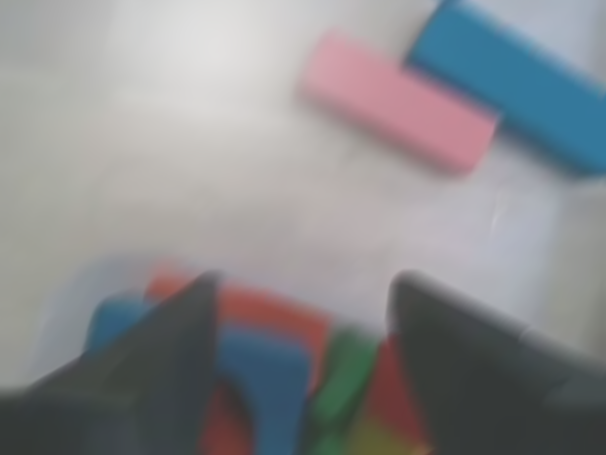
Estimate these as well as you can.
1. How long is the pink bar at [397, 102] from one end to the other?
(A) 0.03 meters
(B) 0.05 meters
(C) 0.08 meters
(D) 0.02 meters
(C)
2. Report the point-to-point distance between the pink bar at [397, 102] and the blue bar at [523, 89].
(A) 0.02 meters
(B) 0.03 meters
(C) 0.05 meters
(C)
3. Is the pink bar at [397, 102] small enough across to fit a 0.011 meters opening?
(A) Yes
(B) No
(B)
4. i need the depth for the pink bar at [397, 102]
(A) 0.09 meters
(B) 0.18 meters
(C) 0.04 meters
(B)
